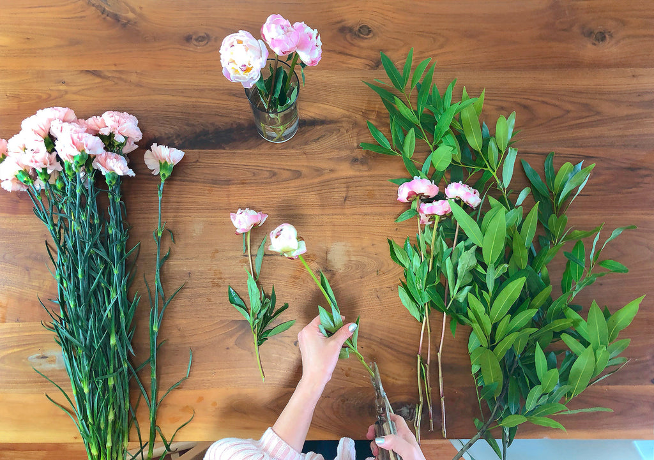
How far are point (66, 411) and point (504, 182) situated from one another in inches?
45.5

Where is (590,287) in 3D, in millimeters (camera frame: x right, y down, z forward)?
(632, 138, 1032)

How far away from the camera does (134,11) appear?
1.13m

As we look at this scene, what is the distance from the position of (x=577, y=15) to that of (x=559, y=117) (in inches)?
11.1

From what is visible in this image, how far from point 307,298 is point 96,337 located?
1.57ft

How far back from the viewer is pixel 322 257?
3.43ft

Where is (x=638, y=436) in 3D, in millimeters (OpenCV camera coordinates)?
(732, 486, 1011)

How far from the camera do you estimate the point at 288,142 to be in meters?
1.08

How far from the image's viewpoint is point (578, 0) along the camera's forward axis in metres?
1.12

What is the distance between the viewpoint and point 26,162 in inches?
36.0

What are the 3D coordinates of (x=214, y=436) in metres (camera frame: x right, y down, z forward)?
(-0.26, 0.49, 1.01)

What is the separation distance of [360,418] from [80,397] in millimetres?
639

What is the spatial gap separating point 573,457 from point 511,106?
0.92 meters

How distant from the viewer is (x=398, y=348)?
103cm

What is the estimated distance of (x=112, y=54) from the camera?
112cm

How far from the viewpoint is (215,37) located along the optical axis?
1.11m

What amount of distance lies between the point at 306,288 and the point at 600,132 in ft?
2.74

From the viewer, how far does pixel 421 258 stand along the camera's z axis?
1.01m
